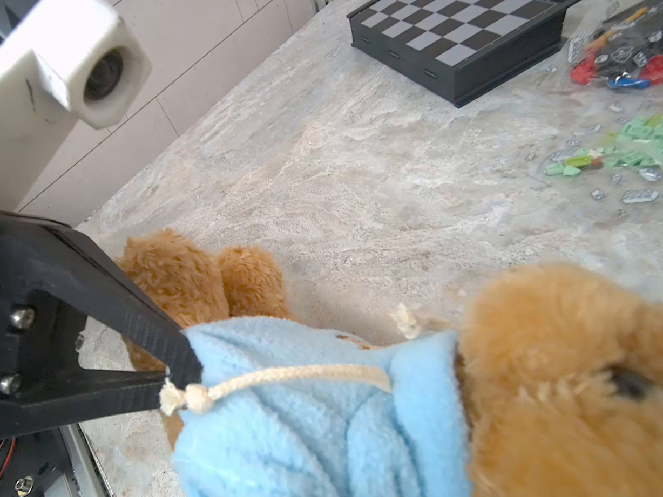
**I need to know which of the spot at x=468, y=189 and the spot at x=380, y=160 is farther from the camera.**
the spot at x=380, y=160

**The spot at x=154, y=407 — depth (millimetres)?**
112 millimetres

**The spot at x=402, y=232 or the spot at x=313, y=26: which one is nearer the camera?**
the spot at x=402, y=232

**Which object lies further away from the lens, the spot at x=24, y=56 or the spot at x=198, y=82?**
the spot at x=198, y=82

